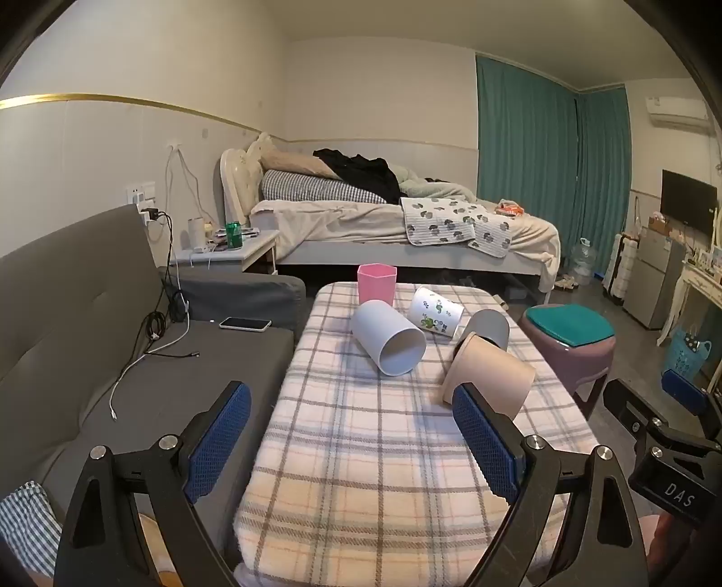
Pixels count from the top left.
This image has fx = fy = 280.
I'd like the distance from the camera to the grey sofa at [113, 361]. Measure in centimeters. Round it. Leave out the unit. 55
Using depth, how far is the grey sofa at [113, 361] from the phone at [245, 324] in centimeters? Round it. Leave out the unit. 44
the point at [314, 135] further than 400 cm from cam No
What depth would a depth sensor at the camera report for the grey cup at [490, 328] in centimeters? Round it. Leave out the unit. 33
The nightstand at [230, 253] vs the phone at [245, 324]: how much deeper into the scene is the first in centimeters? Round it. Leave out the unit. 19
